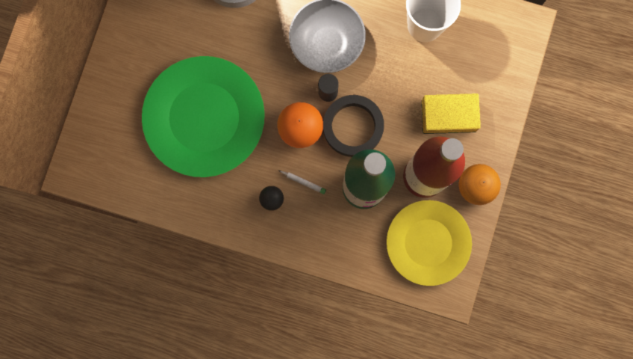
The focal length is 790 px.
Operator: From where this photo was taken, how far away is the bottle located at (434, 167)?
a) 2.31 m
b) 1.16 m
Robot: b
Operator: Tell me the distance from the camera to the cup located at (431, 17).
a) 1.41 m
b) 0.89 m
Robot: a
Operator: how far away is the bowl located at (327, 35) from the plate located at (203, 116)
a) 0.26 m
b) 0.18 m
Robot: a
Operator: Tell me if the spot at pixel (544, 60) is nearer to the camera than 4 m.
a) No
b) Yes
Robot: b
